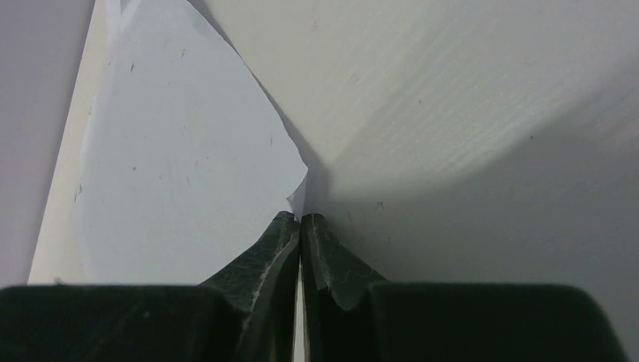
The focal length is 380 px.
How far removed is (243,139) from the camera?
0.567 feet

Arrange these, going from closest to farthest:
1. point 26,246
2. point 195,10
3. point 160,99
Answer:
point 195,10
point 160,99
point 26,246

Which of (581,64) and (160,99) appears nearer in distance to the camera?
(581,64)

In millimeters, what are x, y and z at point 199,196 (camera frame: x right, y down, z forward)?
(-65, 8, 205)

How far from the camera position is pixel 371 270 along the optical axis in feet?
0.290

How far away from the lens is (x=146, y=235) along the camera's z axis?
264 millimetres

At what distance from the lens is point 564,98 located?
89 millimetres

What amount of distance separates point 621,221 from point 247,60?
140 millimetres

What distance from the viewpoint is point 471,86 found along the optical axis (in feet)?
0.337

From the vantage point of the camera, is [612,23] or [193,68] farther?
[193,68]

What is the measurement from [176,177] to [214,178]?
4.1cm

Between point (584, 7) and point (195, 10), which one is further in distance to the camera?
point (195, 10)

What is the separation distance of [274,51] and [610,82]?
4.36 inches

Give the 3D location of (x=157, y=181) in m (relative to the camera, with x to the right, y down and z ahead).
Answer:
(-0.103, 0.000, 0.239)

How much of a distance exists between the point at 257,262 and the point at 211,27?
0.436 ft

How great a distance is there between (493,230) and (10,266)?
30.30 inches

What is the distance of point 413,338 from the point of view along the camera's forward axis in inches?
1.22

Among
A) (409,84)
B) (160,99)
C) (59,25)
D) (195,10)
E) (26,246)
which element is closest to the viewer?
(409,84)

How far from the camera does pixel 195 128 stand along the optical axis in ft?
0.653

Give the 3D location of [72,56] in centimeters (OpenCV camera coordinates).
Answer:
(-21.4, -10.8, 32.1)

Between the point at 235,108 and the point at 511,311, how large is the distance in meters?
0.158

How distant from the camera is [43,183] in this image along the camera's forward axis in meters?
0.462

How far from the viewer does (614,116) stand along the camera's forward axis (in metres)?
0.083
